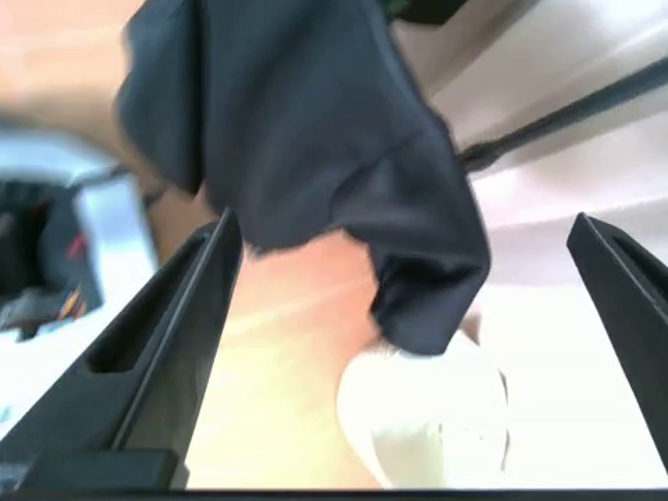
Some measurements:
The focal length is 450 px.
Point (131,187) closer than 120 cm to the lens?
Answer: Yes
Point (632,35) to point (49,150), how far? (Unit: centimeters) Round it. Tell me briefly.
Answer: Roughly 97 cm in a straight line.
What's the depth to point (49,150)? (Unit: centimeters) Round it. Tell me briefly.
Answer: 89 cm.
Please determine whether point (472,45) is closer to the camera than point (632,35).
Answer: No
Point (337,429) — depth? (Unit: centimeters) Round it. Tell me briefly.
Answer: 126 cm.
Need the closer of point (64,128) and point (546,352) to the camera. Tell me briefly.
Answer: Should be point (546,352).
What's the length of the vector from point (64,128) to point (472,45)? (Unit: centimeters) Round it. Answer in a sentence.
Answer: The distance is about 95 cm.
